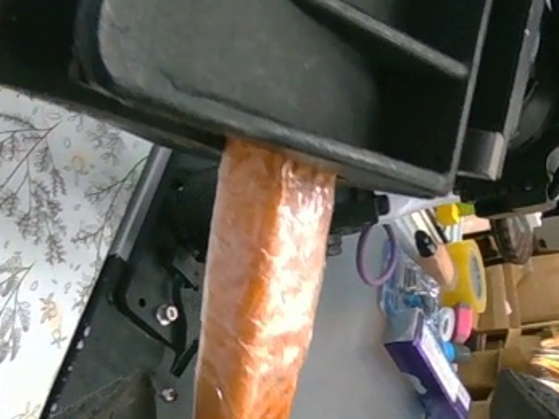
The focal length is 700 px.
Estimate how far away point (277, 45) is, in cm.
10.1
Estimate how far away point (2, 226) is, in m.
0.374
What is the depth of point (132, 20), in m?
0.078
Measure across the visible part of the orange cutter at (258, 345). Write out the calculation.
Physical size: about 2.2 cm
Edges: (201, 337), (306, 353)
Size in pixels = sqrt((306 - 201)^2 + (353 - 337)^2) = 106 px
